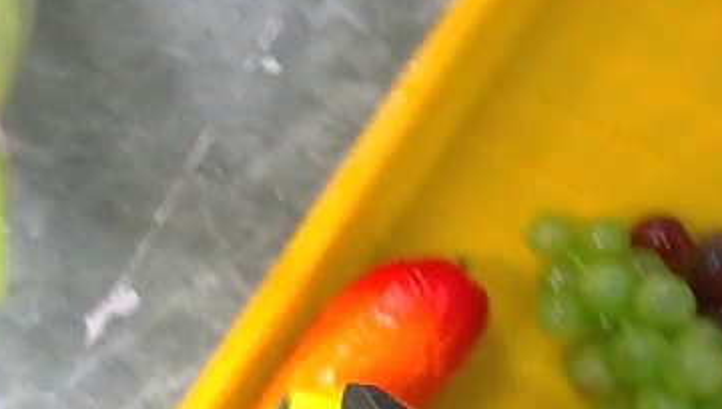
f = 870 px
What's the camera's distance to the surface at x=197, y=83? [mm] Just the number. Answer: 404
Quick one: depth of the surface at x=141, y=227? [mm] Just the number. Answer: 390
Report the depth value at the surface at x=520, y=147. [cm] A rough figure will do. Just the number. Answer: 37
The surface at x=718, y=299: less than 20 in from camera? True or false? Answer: True
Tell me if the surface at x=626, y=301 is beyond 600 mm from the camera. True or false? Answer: False
